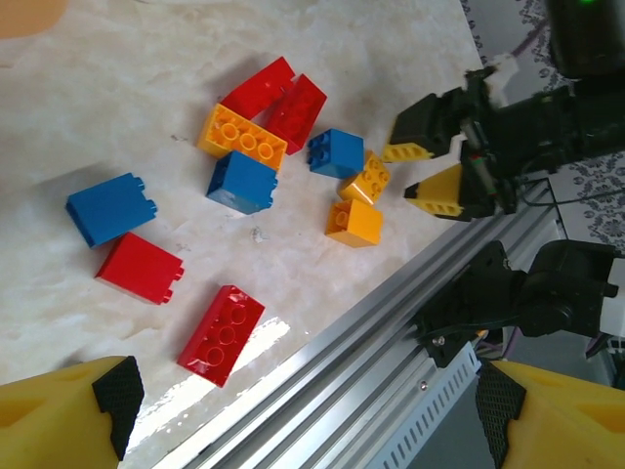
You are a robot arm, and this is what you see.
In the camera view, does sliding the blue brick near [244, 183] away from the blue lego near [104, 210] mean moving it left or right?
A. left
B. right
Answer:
B.
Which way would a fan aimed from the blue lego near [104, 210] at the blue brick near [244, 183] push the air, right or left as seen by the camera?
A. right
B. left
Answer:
A.
